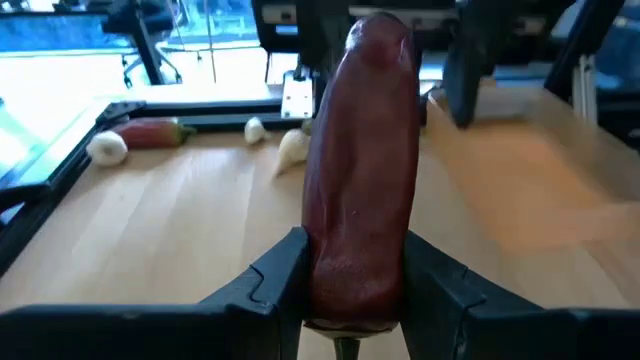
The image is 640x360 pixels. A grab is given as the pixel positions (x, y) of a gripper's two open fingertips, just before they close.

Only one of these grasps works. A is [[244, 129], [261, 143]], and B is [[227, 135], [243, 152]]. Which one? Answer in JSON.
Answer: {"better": "A", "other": "misses"}

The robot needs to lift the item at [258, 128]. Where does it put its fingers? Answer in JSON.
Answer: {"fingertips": [[242, 135], [271, 134]]}

